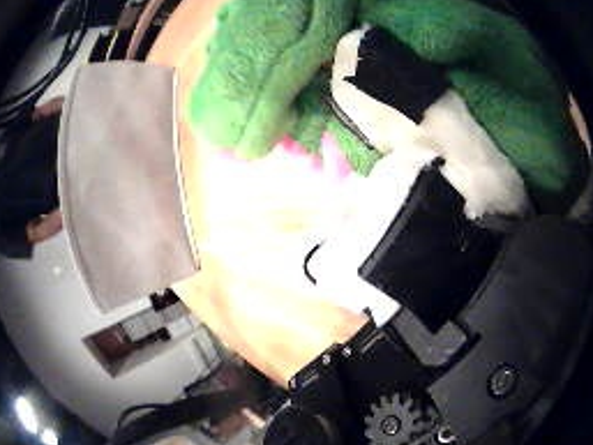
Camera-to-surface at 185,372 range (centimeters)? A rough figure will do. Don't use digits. two hundred forty-four centimetres
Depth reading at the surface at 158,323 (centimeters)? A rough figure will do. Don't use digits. two hundred three centimetres
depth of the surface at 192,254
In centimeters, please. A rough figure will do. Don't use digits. twenty-three centimetres
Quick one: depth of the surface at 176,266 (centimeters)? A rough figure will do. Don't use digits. twenty-one centimetres
